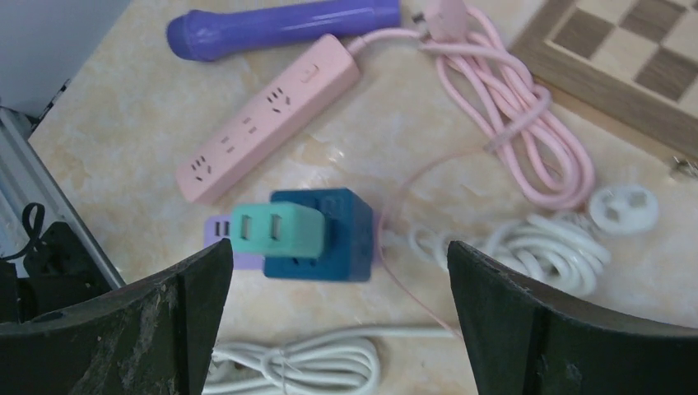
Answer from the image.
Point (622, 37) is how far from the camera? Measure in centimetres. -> 25.0
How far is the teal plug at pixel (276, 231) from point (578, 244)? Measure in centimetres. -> 18.6
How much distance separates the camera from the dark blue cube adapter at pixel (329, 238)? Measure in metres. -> 0.218
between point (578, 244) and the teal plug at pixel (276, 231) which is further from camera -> point (578, 244)
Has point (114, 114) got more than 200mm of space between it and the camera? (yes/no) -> Yes
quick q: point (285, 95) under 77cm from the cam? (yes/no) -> Yes
